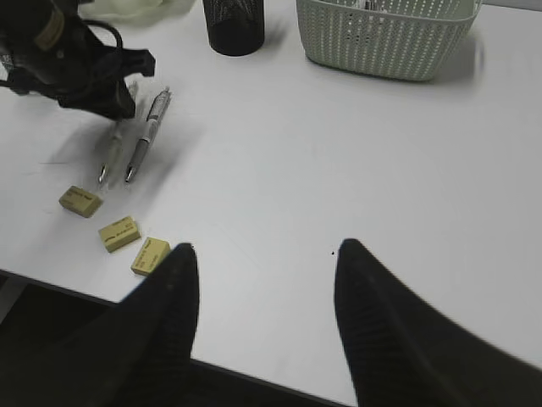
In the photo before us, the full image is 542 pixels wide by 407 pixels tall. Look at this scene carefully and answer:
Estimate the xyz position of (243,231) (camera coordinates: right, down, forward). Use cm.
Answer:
(-2.7, 4.0, 37.6)

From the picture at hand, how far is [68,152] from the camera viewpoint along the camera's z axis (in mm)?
439

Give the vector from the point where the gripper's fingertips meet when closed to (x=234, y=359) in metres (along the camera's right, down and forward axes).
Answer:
(-0.028, 0.103, 0.190)

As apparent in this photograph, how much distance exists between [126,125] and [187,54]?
135 mm

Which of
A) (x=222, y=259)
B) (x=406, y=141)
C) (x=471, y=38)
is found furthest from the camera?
(x=471, y=38)

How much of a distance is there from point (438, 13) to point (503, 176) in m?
0.248

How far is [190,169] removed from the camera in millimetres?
421

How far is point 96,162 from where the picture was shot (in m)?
0.430

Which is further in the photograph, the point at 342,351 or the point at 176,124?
the point at 176,124

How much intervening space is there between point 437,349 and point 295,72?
46.6 cm

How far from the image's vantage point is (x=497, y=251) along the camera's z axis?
357mm

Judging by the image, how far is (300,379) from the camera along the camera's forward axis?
0.992 ft

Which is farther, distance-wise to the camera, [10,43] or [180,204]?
[180,204]

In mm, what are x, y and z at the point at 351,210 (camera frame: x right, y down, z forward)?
(73, 21, 385)

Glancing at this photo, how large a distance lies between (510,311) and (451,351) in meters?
0.309

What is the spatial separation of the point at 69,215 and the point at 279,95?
25.5 centimetres

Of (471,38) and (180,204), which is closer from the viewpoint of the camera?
(180,204)

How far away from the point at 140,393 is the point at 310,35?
0.464 metres

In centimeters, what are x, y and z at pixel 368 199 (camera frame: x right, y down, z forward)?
(9.1, 1.1, 39.2)

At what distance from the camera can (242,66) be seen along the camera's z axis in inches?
20.24

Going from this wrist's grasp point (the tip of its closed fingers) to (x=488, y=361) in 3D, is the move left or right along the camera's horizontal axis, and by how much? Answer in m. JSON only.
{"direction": "right", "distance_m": 0.035}

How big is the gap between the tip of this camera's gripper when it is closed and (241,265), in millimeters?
240

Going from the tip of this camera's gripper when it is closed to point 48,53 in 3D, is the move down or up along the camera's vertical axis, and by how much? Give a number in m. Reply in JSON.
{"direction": "up", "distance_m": 0.123}

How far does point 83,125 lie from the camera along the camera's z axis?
1.517 ft

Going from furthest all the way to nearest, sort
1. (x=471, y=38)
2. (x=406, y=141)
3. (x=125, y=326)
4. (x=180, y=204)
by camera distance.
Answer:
(x=471, y=38) → (x=406, y=141) → (x=180, y=204) → (x=125, y=326)

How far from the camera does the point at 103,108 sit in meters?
0.390

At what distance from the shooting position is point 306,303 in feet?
1.100
